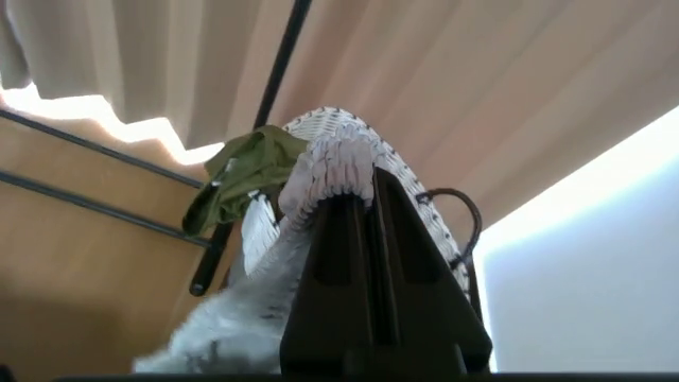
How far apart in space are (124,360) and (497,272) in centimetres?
99.8

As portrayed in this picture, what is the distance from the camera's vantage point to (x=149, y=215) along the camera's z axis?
807 millimetres

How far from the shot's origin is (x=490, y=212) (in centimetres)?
109.1

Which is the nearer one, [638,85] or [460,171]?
[638,85]

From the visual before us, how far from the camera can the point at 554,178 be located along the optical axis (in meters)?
0.943

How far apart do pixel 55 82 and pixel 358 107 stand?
75.9cm

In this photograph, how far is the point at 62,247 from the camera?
70.1 centimetres

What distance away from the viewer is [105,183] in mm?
802

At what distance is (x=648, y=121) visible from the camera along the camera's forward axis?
31.52 inches

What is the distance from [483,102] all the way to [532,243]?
17.38 inches

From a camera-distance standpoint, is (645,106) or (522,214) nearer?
(645,106)

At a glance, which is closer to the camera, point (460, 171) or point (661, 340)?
point (661, 340)

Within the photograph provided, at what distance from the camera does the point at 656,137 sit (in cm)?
78.6

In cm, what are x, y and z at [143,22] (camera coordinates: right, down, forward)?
(-41.6, -36.5, 73.1)

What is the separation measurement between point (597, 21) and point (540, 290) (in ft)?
2.154

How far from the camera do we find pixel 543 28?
2.339 feet

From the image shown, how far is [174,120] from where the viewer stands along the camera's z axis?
959mm

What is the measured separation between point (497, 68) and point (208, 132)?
2.542ft

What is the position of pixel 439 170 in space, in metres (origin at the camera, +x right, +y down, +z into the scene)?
(0.312, -0.067, 1.047)

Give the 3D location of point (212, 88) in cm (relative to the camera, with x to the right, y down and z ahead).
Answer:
(-32.2, -26.8, 88.6)

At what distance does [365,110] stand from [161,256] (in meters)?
0.611
